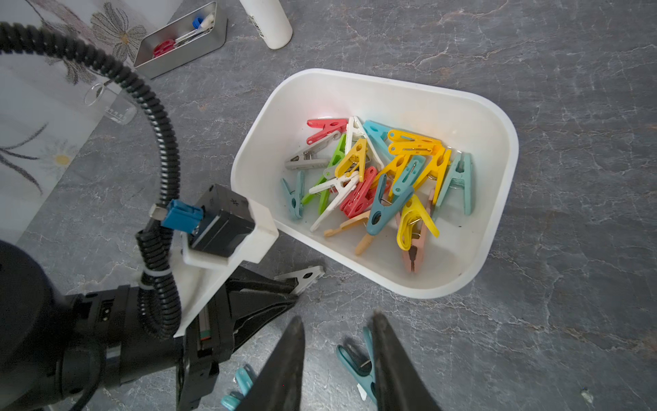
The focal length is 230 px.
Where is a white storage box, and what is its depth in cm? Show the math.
Position in the image: (452, 116)
Endpoints: (264, 105), (497, 225)
Span in pixels = √((497 − 264)² + (225 − 105)²) = 262 px
Actual span ≈ 24.5 cm
Depth = focal length × actual span / span in pixels = 230 × 24.5 / 262 = 21.5 cm
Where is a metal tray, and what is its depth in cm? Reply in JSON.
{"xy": [208, 41], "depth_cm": 44.4}
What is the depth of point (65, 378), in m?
0.131
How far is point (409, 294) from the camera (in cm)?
16.0
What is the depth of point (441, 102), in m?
0.209
